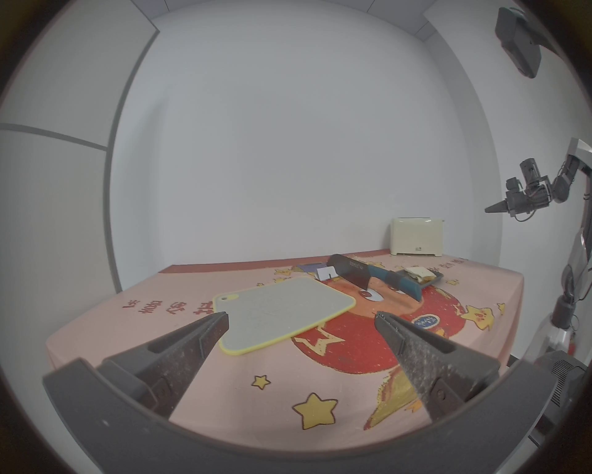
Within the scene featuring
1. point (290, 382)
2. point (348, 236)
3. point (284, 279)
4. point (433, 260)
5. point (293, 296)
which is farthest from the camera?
point (348, 236)

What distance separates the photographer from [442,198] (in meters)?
0.798

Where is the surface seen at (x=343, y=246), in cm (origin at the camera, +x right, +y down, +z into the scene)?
(21.6, 3.8, 71.9)

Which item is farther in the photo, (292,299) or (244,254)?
(244,254)

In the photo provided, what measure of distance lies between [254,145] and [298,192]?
11.01 inches

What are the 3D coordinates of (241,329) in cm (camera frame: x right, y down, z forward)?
(-8.8, 14.6, 22.7)

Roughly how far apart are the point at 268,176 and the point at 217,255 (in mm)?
396

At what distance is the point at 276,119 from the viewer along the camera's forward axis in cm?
62.0

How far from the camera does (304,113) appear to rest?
0.634 m

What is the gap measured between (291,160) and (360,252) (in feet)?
1.705

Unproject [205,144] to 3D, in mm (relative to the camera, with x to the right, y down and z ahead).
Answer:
(-399, -406, 584)

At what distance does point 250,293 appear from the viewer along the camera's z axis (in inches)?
14.18

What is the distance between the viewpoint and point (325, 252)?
70.7 centimetres

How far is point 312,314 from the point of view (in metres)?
0.267

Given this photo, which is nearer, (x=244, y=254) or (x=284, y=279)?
(x=284, y=279)

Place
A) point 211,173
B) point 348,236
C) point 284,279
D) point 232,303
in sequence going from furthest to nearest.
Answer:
point 348,236
point 211,173
point 284,279
point 232,303

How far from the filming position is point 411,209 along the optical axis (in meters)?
0.763

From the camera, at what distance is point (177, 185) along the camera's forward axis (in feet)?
1.910

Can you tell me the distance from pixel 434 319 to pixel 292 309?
0.256 metres

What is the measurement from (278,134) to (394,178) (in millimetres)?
614

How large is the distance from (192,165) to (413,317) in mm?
872

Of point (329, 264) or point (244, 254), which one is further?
point (244, 254)

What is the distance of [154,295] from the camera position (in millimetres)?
320
